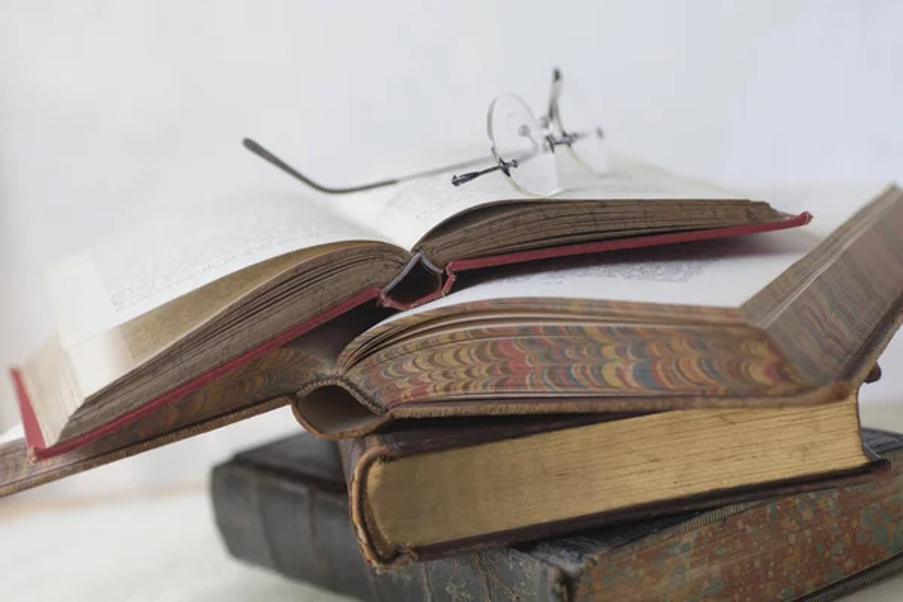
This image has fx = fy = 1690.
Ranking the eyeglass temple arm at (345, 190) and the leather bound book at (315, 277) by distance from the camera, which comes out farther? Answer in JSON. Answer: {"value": "eyeglass temple arm"}
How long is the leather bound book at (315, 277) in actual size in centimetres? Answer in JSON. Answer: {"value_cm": 28.8}
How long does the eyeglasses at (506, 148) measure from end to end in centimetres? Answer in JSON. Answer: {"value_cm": 14.7}
